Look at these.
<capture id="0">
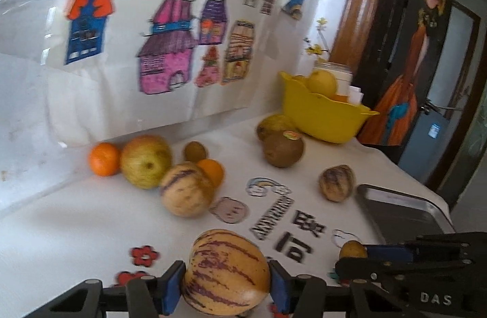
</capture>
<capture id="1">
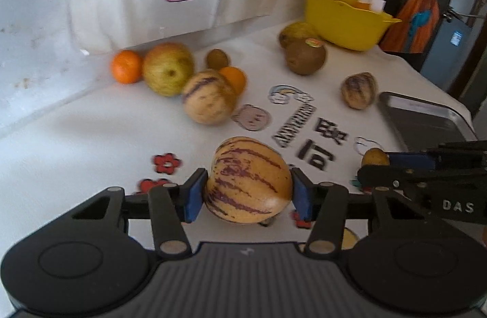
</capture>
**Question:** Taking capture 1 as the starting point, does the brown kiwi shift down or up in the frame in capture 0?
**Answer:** down

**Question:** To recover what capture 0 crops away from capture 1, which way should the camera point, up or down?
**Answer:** down

